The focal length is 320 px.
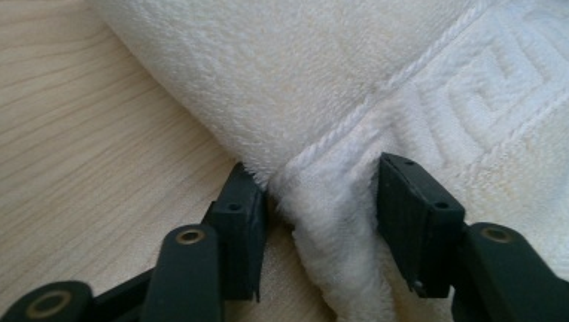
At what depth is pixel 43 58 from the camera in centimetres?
12.4

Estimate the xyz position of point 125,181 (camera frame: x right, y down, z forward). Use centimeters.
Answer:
(-5.3, 0.7, 10.9)

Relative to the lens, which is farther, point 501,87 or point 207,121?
point 501,87

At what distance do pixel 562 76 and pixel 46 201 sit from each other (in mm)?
232

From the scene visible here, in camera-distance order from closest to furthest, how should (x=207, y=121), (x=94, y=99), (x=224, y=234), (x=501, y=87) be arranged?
(x=224, y=234)
(x=207, y=121)
(x=94, y=99)
(x=501, y=87)

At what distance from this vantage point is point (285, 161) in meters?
0.092

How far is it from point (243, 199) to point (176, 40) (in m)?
0.046

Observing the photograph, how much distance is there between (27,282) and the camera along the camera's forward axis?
91 mm

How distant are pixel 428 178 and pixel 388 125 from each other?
0.124 feet

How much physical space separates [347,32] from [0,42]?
0.131 meters

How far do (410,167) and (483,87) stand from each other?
0.090 m

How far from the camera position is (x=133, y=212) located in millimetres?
105

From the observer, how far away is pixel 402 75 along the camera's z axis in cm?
13.4

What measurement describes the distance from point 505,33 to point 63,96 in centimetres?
21.5

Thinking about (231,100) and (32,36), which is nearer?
(231,100)

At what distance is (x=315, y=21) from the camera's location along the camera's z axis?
109 millimetres

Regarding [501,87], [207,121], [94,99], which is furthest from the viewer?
[501,87]

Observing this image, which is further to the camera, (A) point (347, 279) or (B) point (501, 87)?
(B) point (501, 87)

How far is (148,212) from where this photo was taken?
0.347 feet

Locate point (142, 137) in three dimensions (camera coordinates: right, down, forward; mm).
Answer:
(-51, -8, 117)

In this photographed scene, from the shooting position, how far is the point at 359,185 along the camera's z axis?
9.7cm

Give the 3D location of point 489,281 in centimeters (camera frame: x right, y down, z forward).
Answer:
(3.6, 2.1, 5.5)

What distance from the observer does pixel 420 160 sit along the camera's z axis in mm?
110
